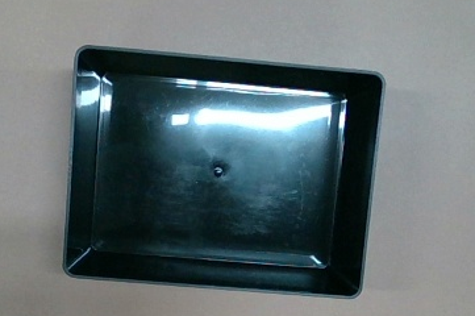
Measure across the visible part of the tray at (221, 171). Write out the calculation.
Real size ≈ 33.9 cm
Opposite edges: (70, 160), (370, 187)
Size in pixels = sqrt((370 - 70)^2 + (187 - 160)^2) = 301 px
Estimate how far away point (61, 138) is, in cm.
63.3
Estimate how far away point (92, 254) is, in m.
0.630
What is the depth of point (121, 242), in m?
0.645
